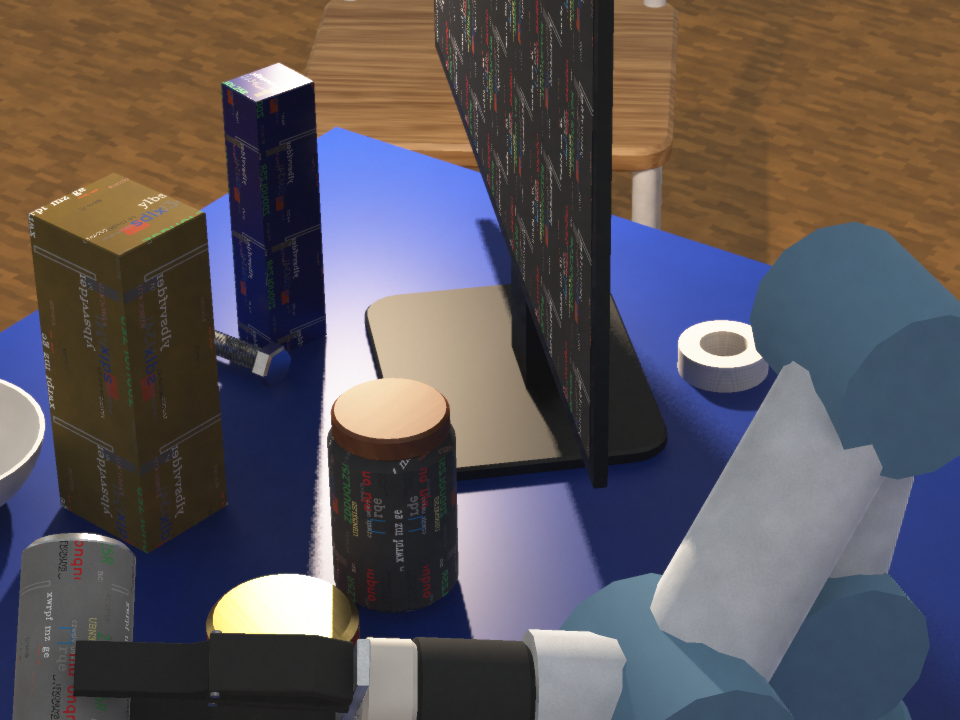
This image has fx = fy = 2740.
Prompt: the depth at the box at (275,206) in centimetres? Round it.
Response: 176

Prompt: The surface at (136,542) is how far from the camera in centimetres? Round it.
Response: 163

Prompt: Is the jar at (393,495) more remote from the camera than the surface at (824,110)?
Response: no

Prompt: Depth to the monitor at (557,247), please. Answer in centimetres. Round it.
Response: 153

